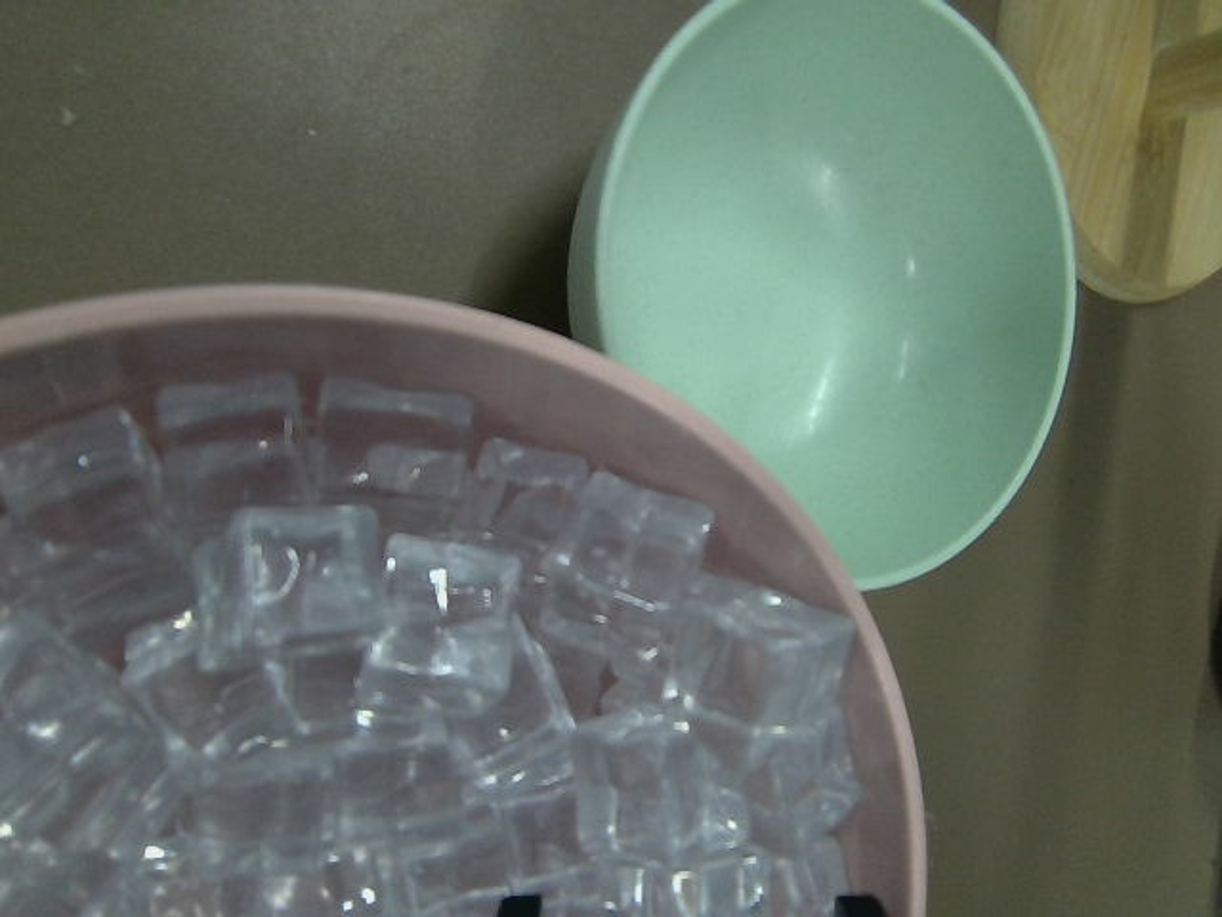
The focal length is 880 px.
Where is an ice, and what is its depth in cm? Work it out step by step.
Pixel: (291, 574)
Edge pixels: (284, 509), (291, 642)
Size in the image = √((291 − 284)² + (642 − 509)²) = 133 px
Real size ≈ 2.1 cm
Depth = focal length × real size / size in the image = 880 × 2.1 / 133 = 13.9 cm
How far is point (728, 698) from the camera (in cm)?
15.1
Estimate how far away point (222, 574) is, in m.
0.135
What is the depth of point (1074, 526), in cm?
31.8
